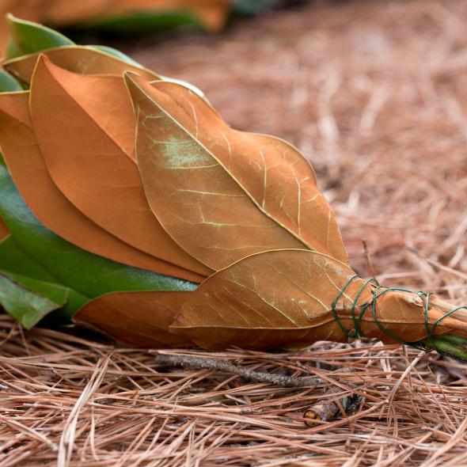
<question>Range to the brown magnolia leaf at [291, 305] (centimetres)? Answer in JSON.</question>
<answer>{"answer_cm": 51.1}</answer>
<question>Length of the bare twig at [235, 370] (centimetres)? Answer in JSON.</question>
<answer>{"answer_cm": 8.6}</answer>
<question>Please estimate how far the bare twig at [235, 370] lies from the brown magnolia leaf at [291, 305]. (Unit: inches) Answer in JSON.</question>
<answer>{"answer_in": 1.9}</answer>
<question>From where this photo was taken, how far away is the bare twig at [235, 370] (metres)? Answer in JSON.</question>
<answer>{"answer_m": 0.527}</answer>
